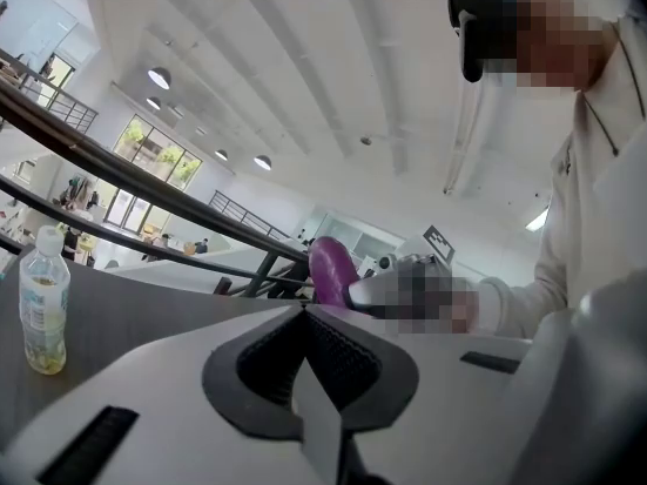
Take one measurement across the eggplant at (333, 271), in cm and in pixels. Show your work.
Real span ≈ 5.1 cm
Endpoints: (310, 271), (356, 271)
Apparent span = 356 − 310 = 46 px
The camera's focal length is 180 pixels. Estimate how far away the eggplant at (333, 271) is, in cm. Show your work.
Distance = focal length × real span / apparent span = 180 × 5.1 / 46 = 20.0 cm
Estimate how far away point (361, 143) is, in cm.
377.9
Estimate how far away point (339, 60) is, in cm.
221.0
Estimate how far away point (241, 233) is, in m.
0.76
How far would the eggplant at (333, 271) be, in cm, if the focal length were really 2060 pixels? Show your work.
Distance = focal length × real span / apparent span = 2060 × 5.1 / 46 = 228.4 cm
